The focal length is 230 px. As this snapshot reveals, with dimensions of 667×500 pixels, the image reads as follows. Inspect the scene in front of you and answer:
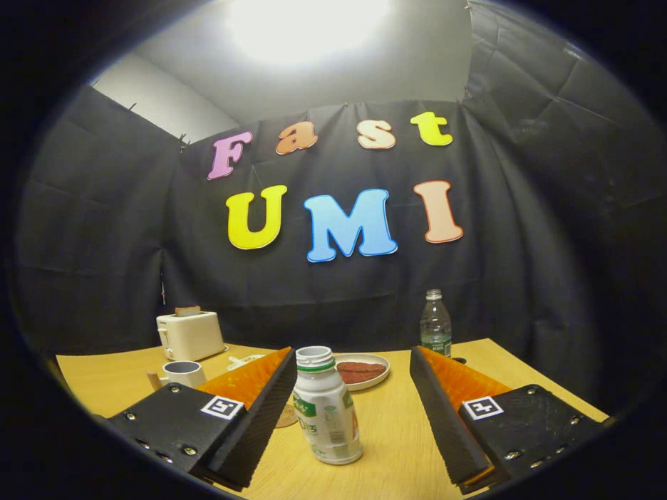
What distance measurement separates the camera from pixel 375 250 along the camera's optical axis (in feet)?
2.821

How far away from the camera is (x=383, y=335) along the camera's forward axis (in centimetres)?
79.3

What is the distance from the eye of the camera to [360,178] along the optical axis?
3.088ft

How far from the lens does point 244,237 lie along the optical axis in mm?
1015

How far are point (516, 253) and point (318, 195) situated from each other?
83.9 centimetres

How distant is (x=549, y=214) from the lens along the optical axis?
1.804 ft

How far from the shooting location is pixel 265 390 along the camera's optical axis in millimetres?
87

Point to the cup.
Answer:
(184,372)

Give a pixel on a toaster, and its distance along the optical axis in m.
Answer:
(189, 335), 0.611 m

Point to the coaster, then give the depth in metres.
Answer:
[287, 419], 0.276 metres

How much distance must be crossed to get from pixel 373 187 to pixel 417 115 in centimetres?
56.5

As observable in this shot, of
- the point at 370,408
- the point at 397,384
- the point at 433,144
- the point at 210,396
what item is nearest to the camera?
the point at 210,396

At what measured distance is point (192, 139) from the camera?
1421 millimetres

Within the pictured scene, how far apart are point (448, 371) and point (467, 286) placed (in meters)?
0.791

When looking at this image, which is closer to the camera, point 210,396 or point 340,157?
point 210,396

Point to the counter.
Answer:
(397,449)

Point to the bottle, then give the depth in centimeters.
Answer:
(327, 407), 16.0 centimeters

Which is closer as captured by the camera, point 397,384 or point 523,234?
point 397,384

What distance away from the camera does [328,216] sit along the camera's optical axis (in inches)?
36.66

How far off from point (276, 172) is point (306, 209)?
29.9 centimetres

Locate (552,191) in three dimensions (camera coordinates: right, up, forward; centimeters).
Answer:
(72.4, 24.1, 50.0)

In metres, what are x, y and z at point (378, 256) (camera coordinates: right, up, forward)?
(0.167, -0.025, 0.857)
